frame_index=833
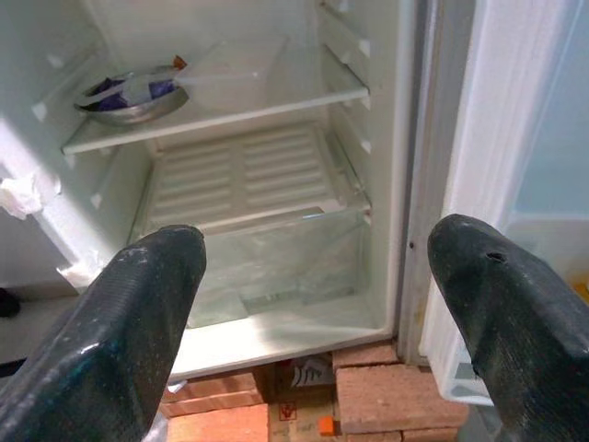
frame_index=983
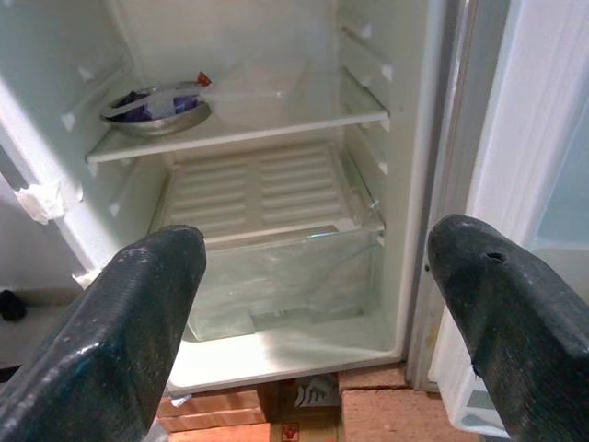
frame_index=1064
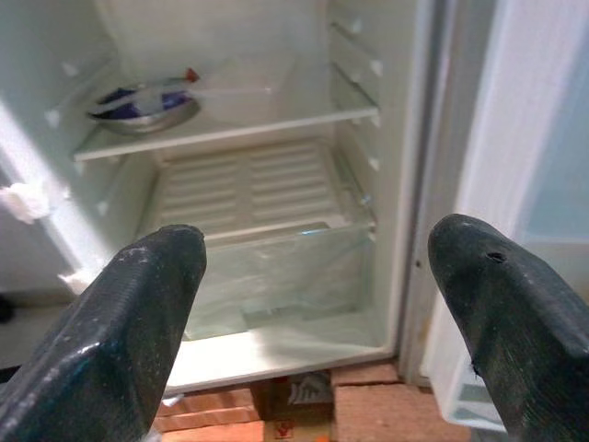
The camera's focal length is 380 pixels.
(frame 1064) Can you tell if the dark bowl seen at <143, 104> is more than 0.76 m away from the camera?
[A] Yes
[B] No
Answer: B
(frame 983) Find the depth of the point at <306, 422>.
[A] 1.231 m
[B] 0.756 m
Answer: B
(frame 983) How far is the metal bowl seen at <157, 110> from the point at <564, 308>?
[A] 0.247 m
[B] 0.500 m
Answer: B
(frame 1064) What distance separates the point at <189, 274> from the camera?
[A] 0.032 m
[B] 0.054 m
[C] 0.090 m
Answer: C
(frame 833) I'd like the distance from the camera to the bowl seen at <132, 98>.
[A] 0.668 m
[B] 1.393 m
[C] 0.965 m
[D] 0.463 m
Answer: D
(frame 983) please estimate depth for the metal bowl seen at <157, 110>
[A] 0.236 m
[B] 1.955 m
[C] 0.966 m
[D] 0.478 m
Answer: D
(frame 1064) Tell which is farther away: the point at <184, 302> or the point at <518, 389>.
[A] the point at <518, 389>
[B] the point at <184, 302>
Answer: B
